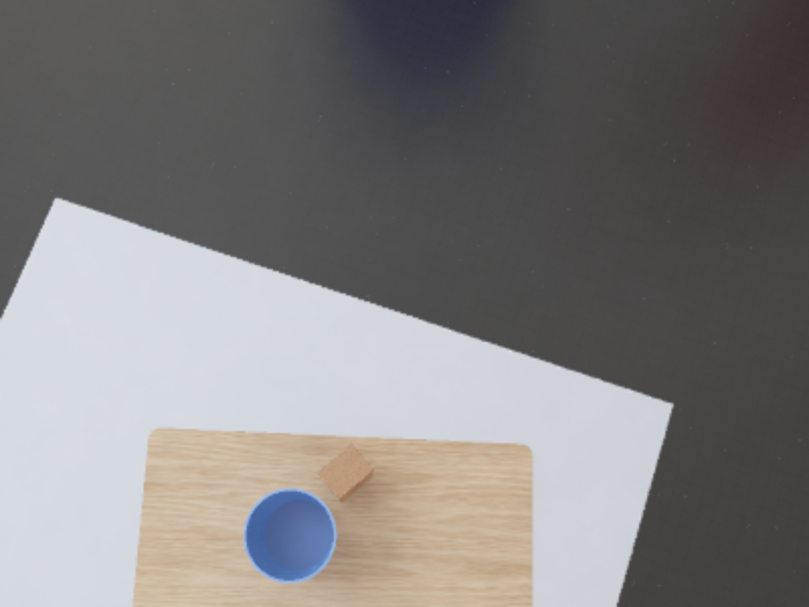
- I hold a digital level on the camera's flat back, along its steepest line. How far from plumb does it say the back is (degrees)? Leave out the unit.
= 73
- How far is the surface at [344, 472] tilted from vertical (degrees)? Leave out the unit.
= 89
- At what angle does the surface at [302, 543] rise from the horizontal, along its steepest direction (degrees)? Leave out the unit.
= 0
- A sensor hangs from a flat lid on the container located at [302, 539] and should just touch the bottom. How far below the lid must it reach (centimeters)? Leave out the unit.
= 12.9
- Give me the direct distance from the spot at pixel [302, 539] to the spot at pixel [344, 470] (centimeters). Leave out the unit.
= 15.8
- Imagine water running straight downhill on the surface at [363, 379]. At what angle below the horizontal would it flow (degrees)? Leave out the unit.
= 0
